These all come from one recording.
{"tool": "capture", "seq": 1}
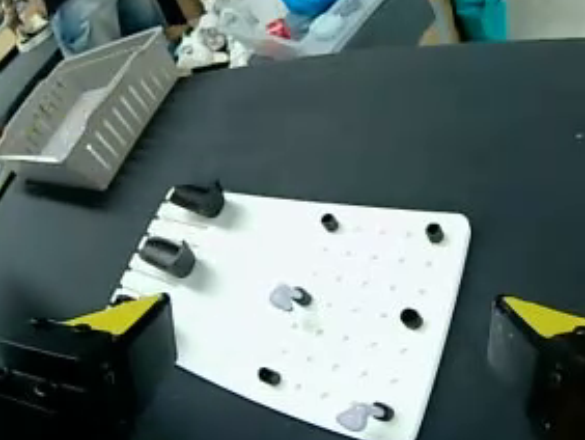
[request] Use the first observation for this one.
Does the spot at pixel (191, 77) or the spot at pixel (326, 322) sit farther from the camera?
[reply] spot at pixel (191, 77)
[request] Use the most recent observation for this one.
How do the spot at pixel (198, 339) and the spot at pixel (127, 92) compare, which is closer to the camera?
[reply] spot at pixel (198, 339)
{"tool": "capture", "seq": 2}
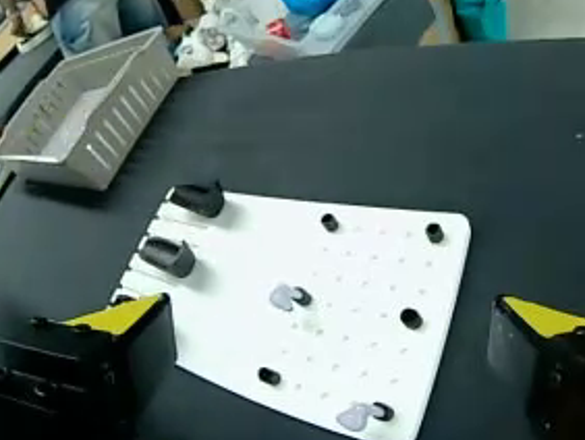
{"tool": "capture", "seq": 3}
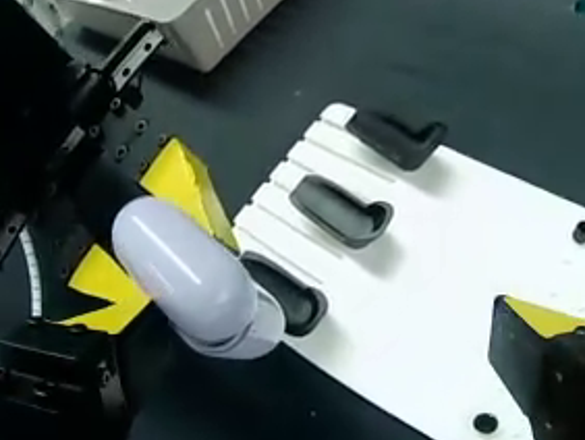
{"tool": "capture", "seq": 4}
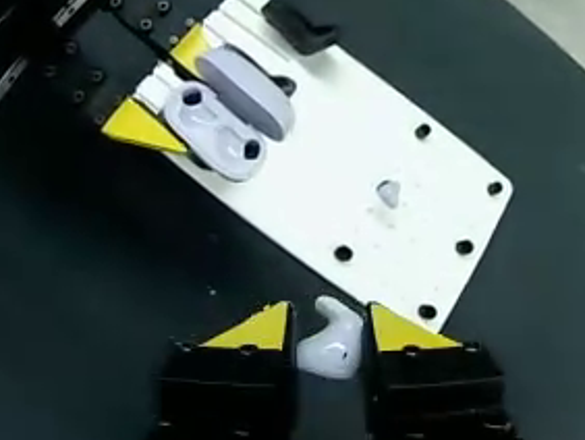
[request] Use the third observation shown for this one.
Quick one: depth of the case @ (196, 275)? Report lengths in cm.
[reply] 11.3
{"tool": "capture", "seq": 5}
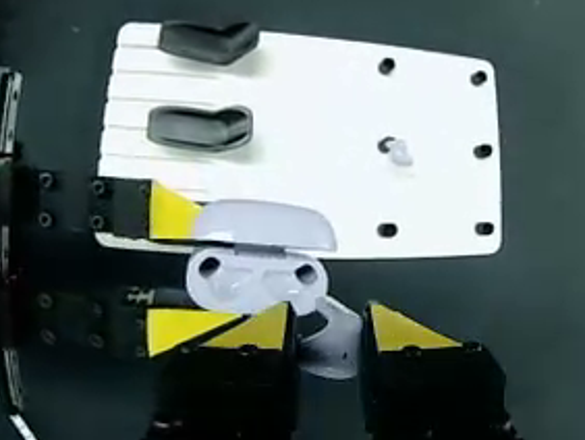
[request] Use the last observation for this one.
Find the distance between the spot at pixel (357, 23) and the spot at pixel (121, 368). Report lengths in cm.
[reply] 31.5
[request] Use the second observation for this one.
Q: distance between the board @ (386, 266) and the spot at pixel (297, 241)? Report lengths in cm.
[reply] 7.7
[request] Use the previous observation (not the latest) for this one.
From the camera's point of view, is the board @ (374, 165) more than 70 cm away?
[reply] No.
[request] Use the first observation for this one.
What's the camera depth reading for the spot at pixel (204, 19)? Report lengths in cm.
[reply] 106.8
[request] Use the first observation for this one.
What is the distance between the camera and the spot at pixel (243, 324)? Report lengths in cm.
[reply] 31.8
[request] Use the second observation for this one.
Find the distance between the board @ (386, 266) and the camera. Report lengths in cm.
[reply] 28.9
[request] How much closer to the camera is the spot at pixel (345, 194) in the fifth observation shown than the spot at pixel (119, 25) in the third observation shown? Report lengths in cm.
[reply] 12.3
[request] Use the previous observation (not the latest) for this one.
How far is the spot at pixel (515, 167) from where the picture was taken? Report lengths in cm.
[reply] 36.4
